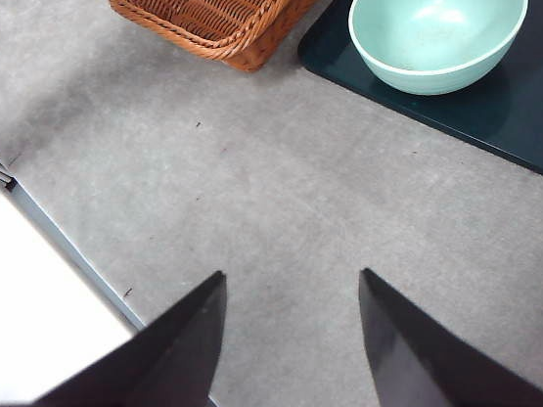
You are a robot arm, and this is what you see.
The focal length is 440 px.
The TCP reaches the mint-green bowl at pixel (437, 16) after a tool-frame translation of 121 millimetres right, 65 millimetres up and 285 millimetres forward.
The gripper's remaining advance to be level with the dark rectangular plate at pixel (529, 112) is 207 millimetres.
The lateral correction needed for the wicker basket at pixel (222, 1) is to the left.
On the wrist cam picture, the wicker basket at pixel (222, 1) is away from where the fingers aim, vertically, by 78 millimetres up.
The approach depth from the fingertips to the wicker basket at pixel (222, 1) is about 391 millimetres.
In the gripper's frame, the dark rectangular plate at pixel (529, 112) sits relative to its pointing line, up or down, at 2 millimetres up.
